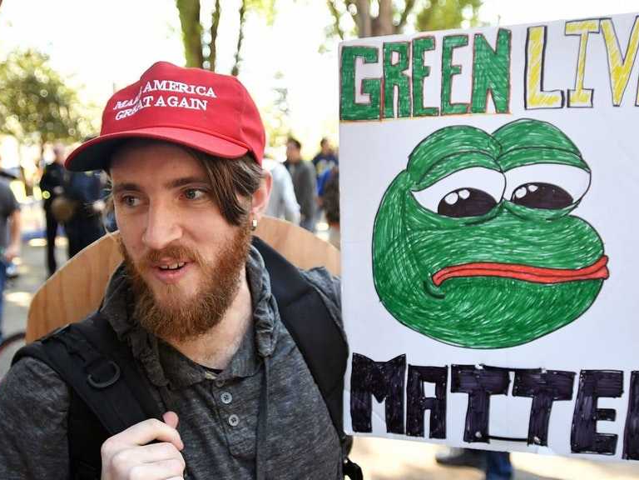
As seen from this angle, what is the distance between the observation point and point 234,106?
4.57 ft

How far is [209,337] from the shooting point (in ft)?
4.60

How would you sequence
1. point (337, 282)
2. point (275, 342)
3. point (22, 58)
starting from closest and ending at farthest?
point (275, 342), point (337, 282), point (22, 58)

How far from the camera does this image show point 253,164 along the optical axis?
146 cm

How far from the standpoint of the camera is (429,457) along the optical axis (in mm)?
3505

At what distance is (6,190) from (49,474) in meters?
5.00

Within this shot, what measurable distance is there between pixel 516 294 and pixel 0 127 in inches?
966

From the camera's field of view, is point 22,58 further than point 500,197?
Yes

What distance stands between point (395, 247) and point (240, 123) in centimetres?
47

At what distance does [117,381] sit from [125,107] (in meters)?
0.59

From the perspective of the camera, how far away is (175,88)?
132 centimetres

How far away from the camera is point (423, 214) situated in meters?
1.27

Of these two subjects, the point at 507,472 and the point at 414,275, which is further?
the point at 507,472

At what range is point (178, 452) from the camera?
1129mm

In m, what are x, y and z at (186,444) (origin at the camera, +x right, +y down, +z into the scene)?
(-0.28, 0.43, 1.26)

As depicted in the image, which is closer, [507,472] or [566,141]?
[566,141]

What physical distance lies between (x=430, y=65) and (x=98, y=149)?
2.45 ft

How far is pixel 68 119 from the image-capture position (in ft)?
70.6

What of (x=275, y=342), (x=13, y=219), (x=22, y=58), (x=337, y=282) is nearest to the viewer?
(x=275, y=342)

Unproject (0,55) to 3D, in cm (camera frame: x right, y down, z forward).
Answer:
(-1121, -649, 2138)

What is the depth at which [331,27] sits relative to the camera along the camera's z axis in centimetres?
1508

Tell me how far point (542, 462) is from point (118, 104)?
3.08 meters

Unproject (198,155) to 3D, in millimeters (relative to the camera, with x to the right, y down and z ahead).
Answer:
(-266, -186, 1314)
